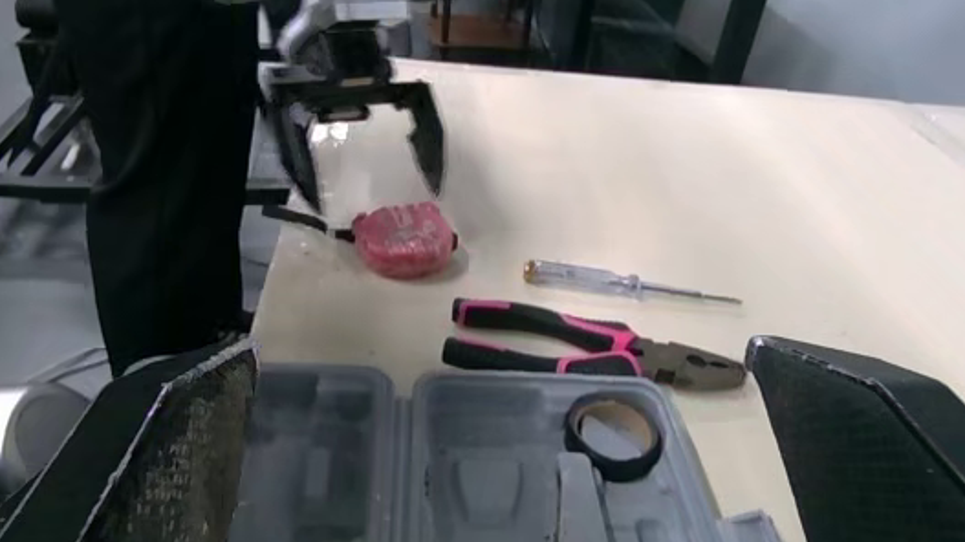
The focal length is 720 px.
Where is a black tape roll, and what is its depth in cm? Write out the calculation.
Position in the image: (621, 411)
Opposite edges: (574, 403), (652, 466)
Span in the image = √((652 − 574)² + (466 − 403)²) = 100 px
True span ≈ 4.4 cm
Distance = focal length × true span ÷ span in the image = 720 × 4.4 ÷ 100 = 31.7 cm
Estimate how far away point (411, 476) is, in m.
0.28
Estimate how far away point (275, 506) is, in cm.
27.5
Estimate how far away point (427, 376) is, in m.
0.32
